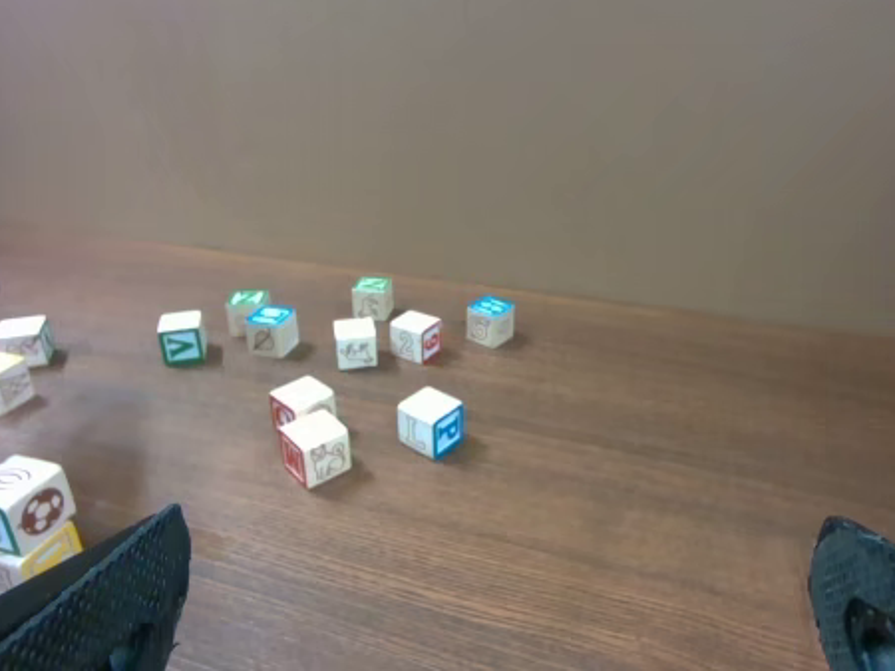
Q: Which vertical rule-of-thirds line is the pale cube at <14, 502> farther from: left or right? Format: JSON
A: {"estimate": "right"}
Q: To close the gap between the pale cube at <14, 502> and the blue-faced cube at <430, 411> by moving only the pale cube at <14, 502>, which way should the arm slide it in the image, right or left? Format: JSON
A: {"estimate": "right"}
